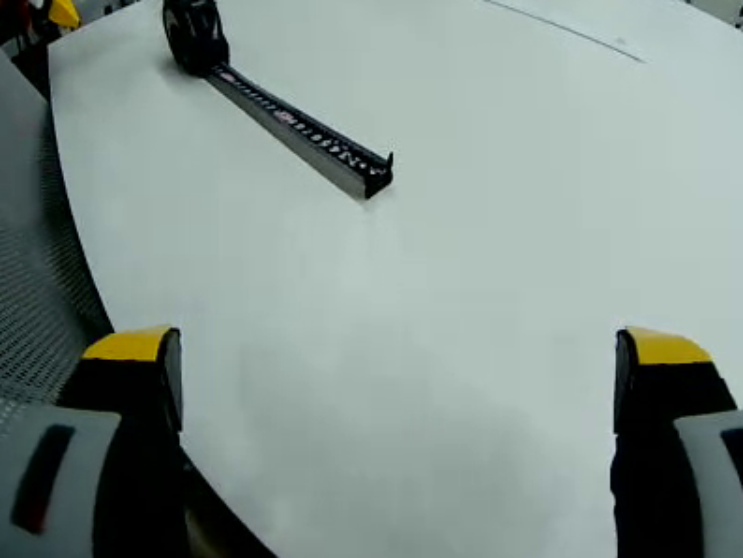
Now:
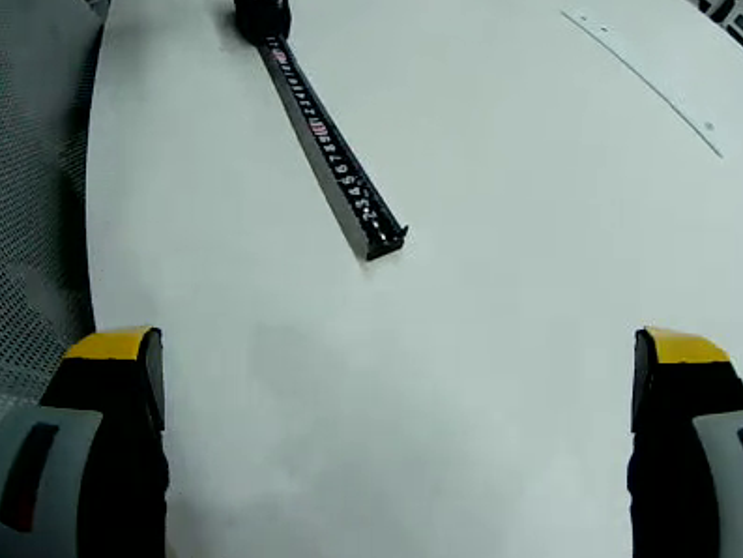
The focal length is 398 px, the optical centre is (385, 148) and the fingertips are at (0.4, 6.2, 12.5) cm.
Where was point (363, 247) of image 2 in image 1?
[359, 188]
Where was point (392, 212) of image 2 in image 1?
[373, 152]
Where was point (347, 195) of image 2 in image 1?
[329, 153]
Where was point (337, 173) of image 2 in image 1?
[314, 141]
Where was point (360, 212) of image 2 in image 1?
[346, 162]
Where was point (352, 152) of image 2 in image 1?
[320, 123]
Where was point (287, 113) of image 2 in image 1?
[249, 115]
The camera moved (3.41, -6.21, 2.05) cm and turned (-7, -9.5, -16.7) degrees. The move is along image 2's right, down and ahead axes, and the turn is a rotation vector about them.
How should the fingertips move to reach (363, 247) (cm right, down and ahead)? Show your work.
Same point in image 1: (359, 188)
Lens distortion: small
With the camera's turn undone = (359, 188) rotated by (7, 9.5, 16.7) degrees = (421, 140)
Parallax in y = 140 - 247 = -107 px
Pixels from centre = 140 - 148 = -8 px
Depth = (focal length * move down - pixels from centre * move ahead) / parallax = (398 * (-6.21) - (-8) * 2.05) / (-107) = (-2471.58 - (-16.4)) / (-107) = -2455.18 / (-107) = 22.9 cm
Right of the camera = (x - centre x) * depth / focal length = (363 - 385) * 22.9 / 398 = -1.3 cm
Down from the camera = (y - centre y) * depth / focal length = (247 - 148) * 22.9 / 398 = 5.7 cm
From the fingertips = (right, down, depth) - fingertips = (-1.3, 5.7, 22.9) - (0.4, 6.2, 12.5) = (-1.7, -0.5, 10.4) cm
Would the fingertips close on that exact spot? no
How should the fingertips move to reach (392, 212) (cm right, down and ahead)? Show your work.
Same point in image 1: (373, 152)
Lens distortion: small
With the camera's turn undone = (373, 152) rotated by (7, 9.5, 16.7) degrees = (445, 110)
Parallax in y = 110 - 212 = -102 px
Pixels from centre = 110 - 148 = -38 px
Depth = (focal length * move down - pixels from centre * move ahead) / parallax = (398 * (-6.21) - (-38) * 2.05) / (-102) = (-2471.58 - (-77.9)) / (-102) = -2393.68 / (-102) = 23.5 cm
Right of the camera = (x - centre x) * depth / focal length = (392 - 385) * 23.5 / 398 = 0.4 cm
Down from the camera = (y - centre y) * depth / focal length = (212 - 148) * 23.5 / 398 = 3.8 cm
From the fingertips = (right, down, depth) - fingertips = (0.4, 3.8, 23.5) - (0.4, 6.2, 12.5) = (0.0, -2.4, 11.0) cm
Would the fingertips close on that exact spot? no
